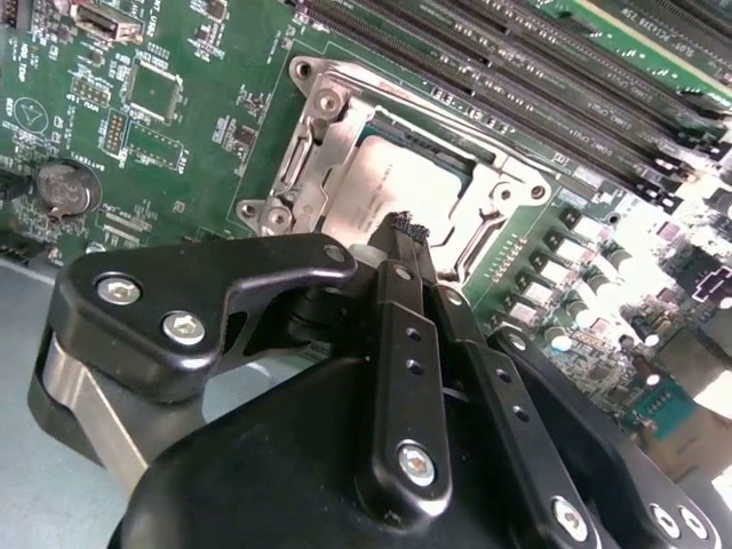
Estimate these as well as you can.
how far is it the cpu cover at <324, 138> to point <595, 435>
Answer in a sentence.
I'd say 118 millimetres.
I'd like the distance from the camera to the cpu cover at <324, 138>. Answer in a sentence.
It's about 154 millimetres away.
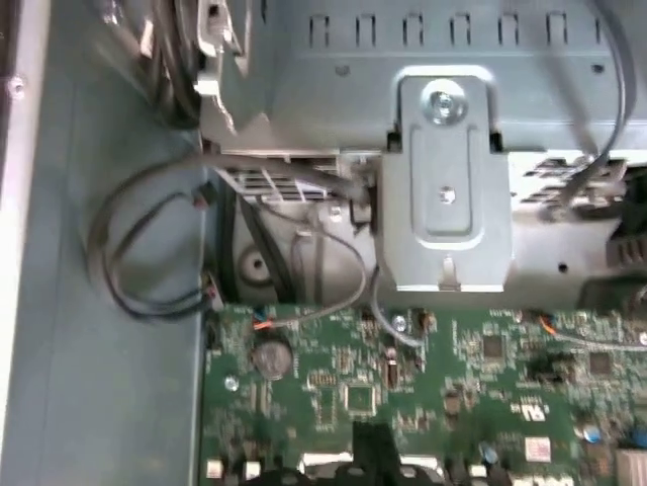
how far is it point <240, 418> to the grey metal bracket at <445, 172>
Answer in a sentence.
I'd say 172 millimetres.
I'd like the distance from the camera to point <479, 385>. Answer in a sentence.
It's about 220 millimetres away.
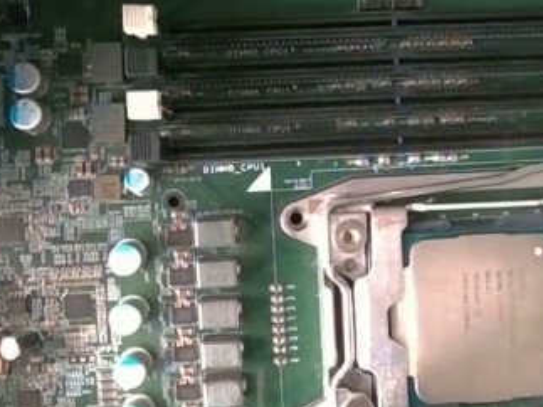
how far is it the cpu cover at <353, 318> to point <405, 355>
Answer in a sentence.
I'd say 16 millimetres.
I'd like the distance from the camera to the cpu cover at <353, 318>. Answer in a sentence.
It's about 172 millimetres away.
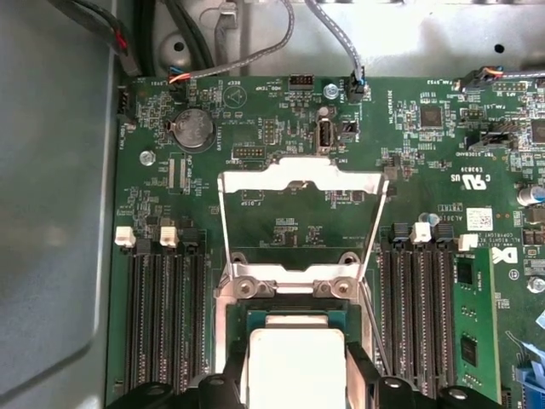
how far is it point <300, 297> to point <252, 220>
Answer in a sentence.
I'd say 44 millimetres.
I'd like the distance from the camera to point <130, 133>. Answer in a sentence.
It's about 174 millimetres away.
